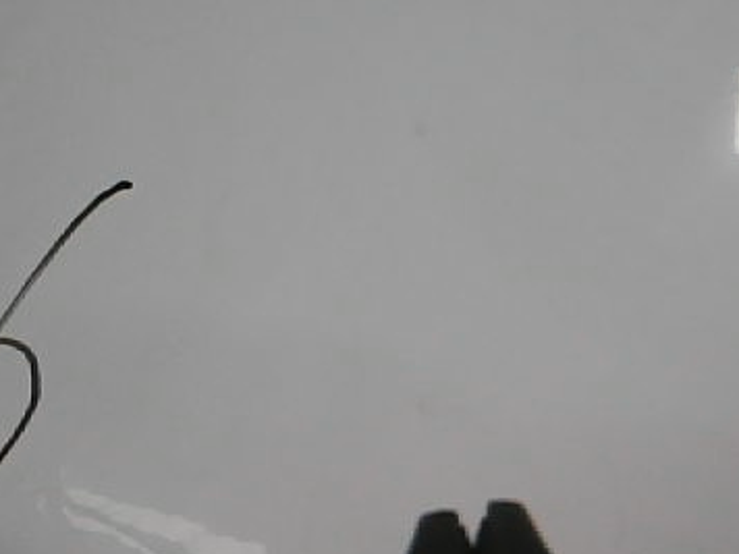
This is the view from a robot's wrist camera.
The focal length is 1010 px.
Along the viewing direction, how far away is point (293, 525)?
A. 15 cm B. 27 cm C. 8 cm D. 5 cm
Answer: B.
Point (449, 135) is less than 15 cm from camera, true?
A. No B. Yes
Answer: A.
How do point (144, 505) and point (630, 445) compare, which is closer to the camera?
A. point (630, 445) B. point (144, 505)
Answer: A.
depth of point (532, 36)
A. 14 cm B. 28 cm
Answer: B.
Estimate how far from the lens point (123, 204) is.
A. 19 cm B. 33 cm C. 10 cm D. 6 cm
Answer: B.
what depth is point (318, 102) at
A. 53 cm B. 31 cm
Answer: B.
